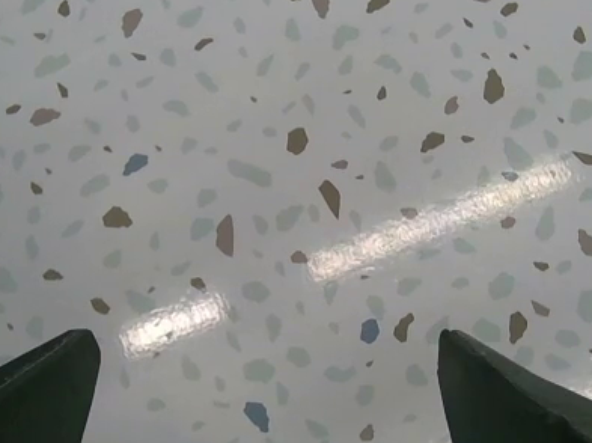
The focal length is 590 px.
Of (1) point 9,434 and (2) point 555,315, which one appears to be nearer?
(1) point 9,434

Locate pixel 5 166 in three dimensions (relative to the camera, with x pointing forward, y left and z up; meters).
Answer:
(0.398, 0.197, 0.037)

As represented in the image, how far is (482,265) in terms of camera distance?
0.385 m

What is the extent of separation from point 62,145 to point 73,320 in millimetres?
119

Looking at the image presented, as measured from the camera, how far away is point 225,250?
0.388 meters

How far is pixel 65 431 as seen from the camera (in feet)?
0.410

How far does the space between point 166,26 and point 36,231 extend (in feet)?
0.548

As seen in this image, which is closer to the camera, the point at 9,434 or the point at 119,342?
the point at 9,434

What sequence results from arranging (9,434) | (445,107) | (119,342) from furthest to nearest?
(445,107) → (119,342) → (9,434)

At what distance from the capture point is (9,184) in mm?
396

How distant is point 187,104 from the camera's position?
406 millimetres

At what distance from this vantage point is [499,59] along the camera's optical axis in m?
0.411

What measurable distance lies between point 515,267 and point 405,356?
94 millimetres

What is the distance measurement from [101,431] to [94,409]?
0.049 ft

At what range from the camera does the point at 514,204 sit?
392mm

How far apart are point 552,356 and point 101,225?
30.7 centimetres

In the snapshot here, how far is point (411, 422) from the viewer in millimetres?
367

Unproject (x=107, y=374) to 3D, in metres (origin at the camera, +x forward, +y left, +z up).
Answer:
(0.373, 0.121, -0.098)

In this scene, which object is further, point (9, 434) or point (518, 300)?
point (518, 300)

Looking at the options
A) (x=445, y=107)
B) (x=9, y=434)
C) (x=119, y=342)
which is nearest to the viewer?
(x=9, y=434)

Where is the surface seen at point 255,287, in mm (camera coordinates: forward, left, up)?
(383, 27, -43)

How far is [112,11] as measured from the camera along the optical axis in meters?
0.419

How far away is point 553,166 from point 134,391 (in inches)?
12.38
